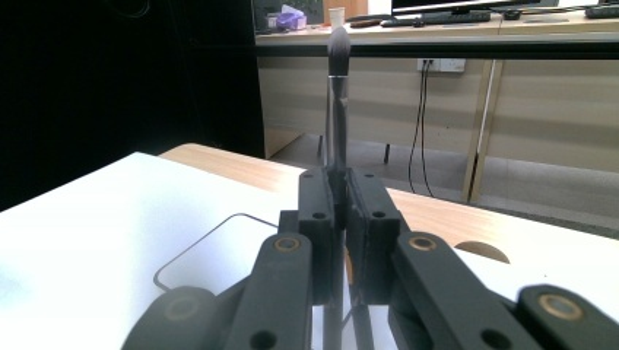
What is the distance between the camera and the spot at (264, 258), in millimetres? 65 millimetres
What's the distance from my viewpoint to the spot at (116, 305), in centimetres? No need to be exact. 26 centimetres
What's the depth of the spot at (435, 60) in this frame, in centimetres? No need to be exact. 120 centimetres
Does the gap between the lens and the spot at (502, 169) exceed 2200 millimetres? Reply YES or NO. NO
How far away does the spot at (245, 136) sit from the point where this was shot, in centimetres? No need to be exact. 142 centimetres
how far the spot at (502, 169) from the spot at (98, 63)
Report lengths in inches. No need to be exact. 73 inches
